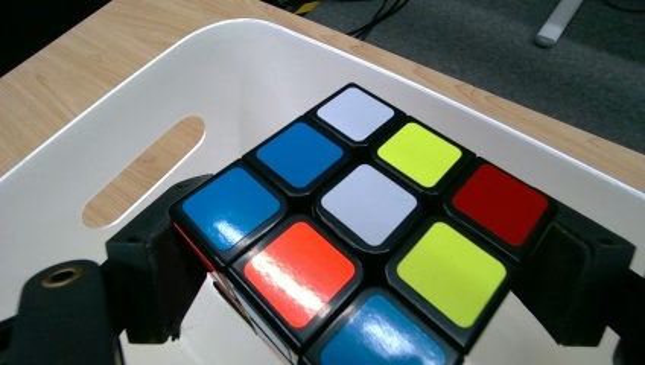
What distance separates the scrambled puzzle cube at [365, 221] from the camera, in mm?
~70 mm
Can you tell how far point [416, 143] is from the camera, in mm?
~82 mm
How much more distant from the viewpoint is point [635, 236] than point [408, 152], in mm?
~42 mm
